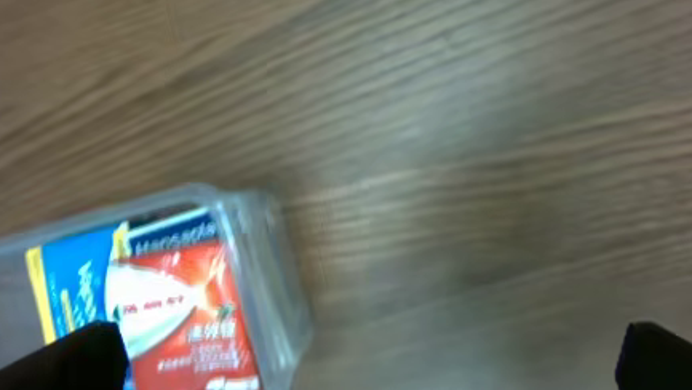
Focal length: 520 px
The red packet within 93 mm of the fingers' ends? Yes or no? No.
